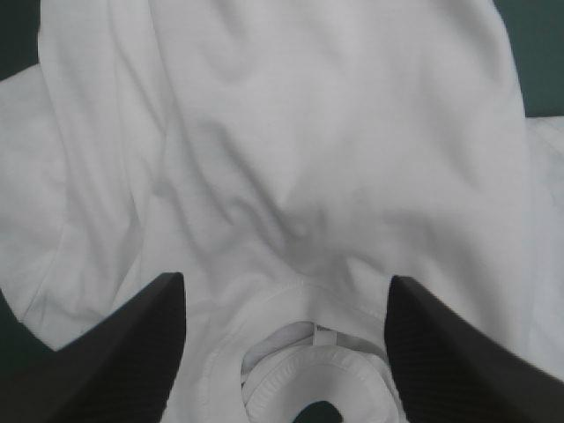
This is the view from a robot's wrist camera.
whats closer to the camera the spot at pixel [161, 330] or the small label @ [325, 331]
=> spot at pixel [161, 330]
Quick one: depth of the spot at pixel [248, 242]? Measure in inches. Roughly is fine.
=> 9
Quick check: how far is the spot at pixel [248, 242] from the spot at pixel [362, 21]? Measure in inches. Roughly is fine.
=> 5
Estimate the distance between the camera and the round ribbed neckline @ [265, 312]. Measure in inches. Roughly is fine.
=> 9
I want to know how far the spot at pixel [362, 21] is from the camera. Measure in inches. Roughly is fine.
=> 7
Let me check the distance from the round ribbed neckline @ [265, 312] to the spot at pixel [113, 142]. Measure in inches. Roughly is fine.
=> 5
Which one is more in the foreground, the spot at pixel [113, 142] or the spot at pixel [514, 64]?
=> spot at pixel [514, 64]
